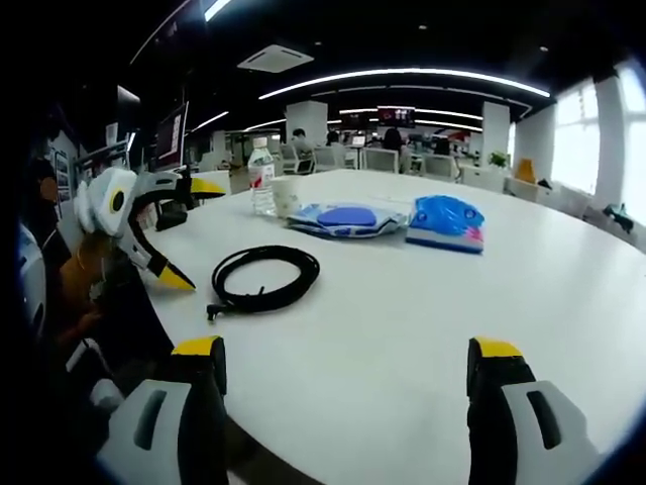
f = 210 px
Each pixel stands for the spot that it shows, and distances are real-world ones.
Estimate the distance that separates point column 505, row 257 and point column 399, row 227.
21cm.

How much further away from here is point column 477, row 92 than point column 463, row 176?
71cm.

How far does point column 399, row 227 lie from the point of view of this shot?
39cm.

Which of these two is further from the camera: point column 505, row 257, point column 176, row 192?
Point column 505, row 257.

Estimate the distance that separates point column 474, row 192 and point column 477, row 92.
528cm.

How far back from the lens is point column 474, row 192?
78cm.

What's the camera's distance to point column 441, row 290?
23cm.

